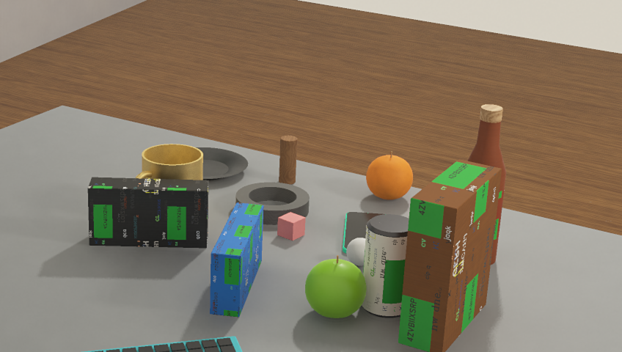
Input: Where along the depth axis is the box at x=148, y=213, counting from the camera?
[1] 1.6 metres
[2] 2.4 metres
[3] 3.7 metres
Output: 1
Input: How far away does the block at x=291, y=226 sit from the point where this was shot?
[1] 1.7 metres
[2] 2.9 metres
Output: 1
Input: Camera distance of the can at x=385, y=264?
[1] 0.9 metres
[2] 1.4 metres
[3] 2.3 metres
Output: 2
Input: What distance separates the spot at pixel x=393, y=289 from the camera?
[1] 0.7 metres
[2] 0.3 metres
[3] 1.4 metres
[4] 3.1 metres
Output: 3
